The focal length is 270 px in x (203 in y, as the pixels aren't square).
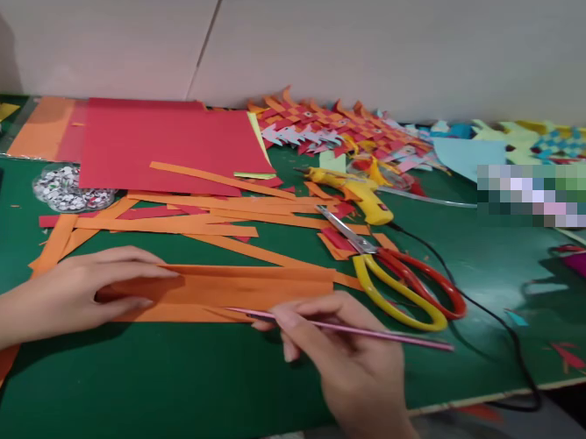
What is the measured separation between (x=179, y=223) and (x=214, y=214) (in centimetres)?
5.1

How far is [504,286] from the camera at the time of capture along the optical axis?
0.490m

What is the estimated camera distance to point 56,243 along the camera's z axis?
203 millimetres

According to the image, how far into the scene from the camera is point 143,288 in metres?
0.214

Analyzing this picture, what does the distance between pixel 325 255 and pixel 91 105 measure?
46.8 centimetres

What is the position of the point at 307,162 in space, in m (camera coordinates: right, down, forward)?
(0.022, -0.125, 0.519)

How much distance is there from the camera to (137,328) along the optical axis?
0.203 metres

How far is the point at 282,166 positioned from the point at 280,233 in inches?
6.92

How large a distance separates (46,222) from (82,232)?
0.042 m

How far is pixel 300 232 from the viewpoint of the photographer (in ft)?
1.257

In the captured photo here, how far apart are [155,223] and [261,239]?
127 millimetres

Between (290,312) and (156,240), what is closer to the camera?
(290,312)

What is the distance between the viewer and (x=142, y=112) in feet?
1.341

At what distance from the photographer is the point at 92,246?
0.732ft

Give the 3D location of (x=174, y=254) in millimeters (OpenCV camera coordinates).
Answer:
(-111, 50, 267)

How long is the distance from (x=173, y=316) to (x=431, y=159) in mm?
623

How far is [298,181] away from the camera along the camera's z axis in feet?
1.520

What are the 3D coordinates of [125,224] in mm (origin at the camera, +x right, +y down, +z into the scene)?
(-167, 9, 258)

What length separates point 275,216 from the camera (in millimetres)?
377
